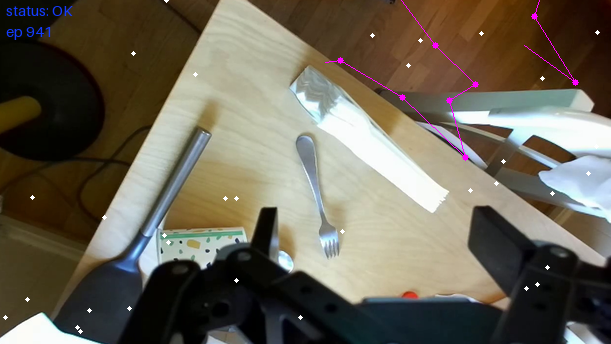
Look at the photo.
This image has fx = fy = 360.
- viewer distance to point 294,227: 21.3 inches.
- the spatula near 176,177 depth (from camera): 18.0 inches.
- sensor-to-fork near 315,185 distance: 20.2 inches.
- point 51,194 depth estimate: 46.6 inches.
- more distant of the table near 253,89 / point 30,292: Point 30,292.
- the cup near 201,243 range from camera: 17.8 inches.
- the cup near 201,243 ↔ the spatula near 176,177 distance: 3.5 inches.
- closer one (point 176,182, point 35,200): Point 176,182.
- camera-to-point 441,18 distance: 47.4 inches.
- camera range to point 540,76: 52.7 inches.
